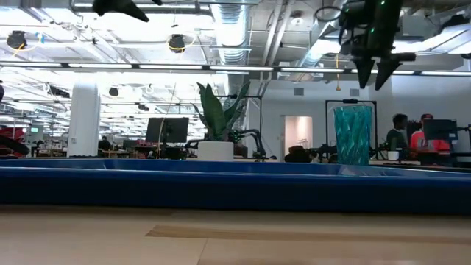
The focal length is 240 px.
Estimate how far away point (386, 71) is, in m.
0.590
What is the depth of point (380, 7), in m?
0.547
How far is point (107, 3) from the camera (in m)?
0.497
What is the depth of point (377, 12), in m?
0.552
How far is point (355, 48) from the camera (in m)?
0.533
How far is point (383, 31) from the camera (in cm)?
54.8
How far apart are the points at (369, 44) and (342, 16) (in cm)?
11.0
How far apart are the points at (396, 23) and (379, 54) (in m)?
0.071
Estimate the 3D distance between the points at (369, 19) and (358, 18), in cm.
2.9
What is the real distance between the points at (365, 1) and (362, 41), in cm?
9.1
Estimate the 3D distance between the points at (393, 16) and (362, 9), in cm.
7.1
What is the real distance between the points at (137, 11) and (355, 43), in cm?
48.3
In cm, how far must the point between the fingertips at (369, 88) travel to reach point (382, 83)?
3.0
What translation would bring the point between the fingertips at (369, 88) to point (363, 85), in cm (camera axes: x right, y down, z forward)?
-2.5, -0.4, -1.6
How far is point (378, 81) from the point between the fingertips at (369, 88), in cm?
3.1
